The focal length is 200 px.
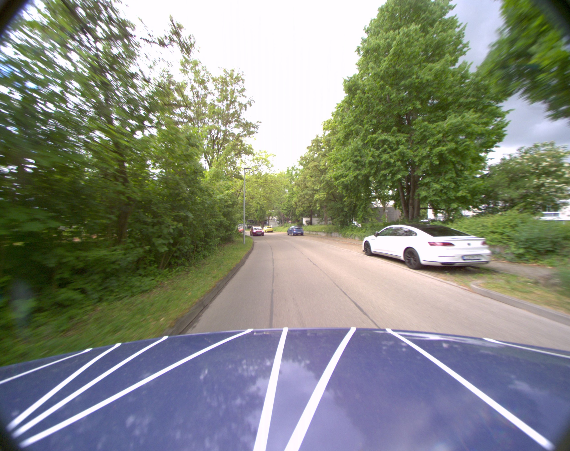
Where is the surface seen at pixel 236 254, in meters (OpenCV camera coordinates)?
(-2.74, 1.49, 11.09)

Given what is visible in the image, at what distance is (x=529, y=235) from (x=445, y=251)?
371 cm

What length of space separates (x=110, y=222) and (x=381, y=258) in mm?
9270

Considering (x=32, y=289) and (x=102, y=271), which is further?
(x=102, y=271)

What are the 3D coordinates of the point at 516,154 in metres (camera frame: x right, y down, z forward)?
(11.93, -3.77, 10.35)

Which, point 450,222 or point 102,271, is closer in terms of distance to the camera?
point 102,271

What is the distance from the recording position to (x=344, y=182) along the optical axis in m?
11.4

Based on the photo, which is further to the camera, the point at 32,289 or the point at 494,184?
the point at 494,184

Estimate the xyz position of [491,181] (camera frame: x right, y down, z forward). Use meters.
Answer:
(9.76, -2.17, 9.49)

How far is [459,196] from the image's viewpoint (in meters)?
9.36

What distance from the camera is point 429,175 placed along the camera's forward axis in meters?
10.4

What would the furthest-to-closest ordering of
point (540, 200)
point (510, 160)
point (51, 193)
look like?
point (510, 160) → point (540, 200) → point (51, 193)

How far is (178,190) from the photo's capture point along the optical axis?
537cm

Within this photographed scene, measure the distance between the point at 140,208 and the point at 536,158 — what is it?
16.0 meters

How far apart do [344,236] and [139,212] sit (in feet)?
58.3

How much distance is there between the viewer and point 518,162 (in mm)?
9316

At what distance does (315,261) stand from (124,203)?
283 inches

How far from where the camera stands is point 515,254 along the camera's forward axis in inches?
253

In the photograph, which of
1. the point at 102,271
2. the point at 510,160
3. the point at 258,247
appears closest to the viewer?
the point at 102,271

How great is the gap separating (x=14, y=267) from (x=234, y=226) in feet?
51.0

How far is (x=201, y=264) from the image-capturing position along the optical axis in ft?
27.4

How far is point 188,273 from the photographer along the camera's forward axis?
22.1 ft

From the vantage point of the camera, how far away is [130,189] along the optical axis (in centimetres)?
446
